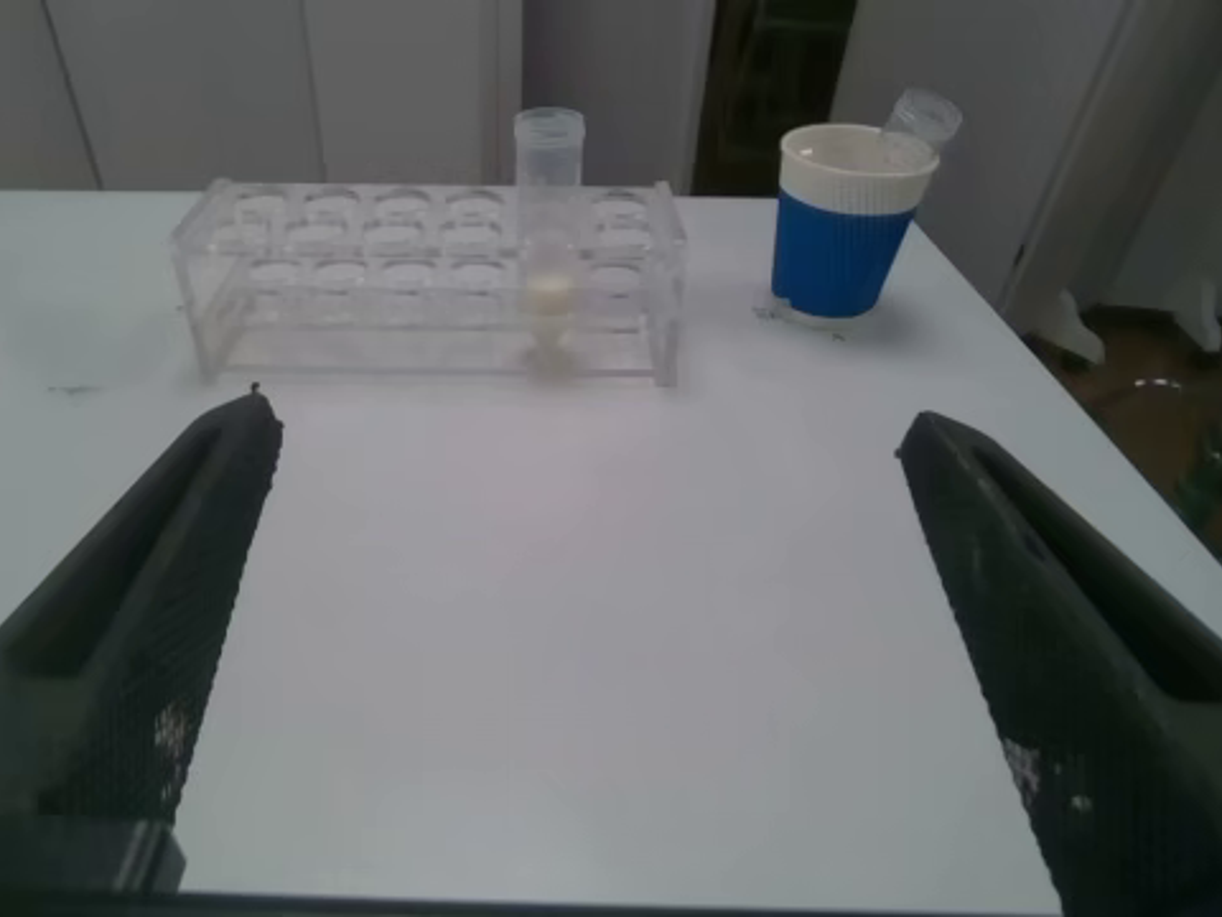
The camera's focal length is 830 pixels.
the blue paper cup at pixel (836,271) broader than 0.1 m
Answer:
No
Work out how far the blue paper cup at pixel (836,271) is from the camera's viewpoint. I need it in metres.
Answer:
0.432 m
